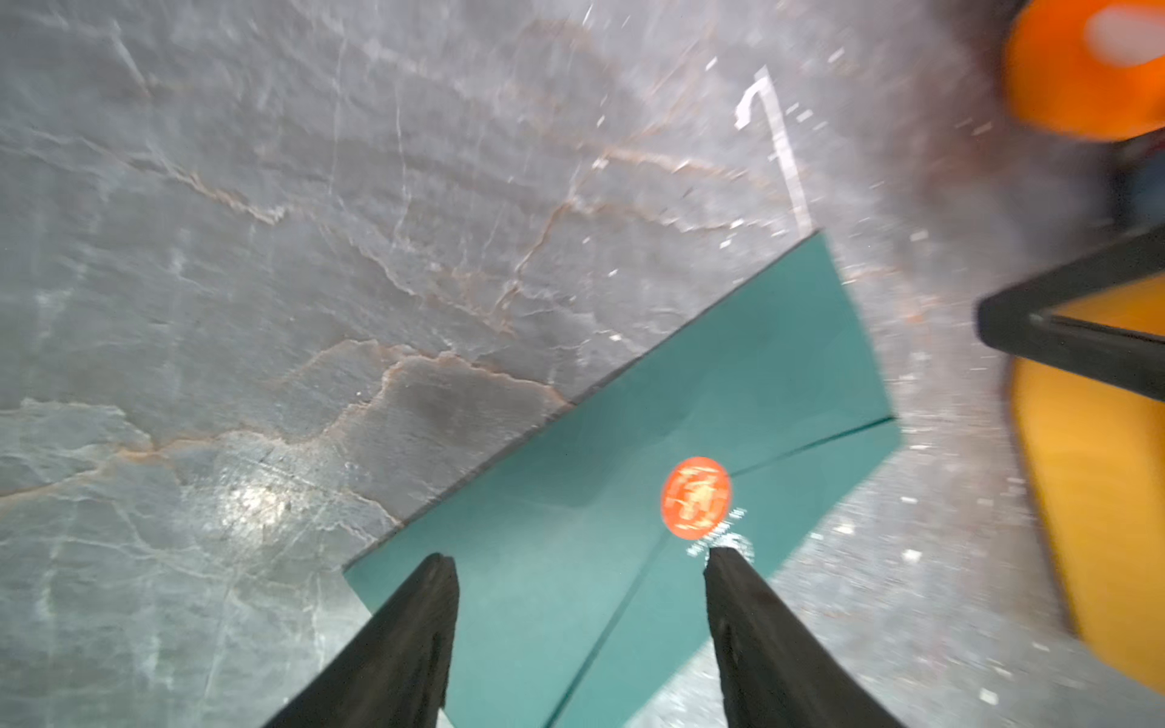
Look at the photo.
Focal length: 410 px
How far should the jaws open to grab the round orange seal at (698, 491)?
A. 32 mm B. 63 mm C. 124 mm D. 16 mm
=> A.
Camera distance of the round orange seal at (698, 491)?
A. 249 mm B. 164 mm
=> B.
